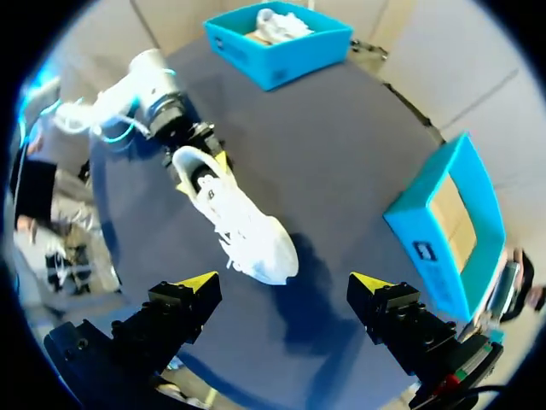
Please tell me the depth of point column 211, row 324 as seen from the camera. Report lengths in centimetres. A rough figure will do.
32 cm
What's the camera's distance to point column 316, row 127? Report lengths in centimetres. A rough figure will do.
37 cm
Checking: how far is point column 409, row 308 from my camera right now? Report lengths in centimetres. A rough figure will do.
6 cm
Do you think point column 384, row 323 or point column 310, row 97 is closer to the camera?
point column 384, row 323
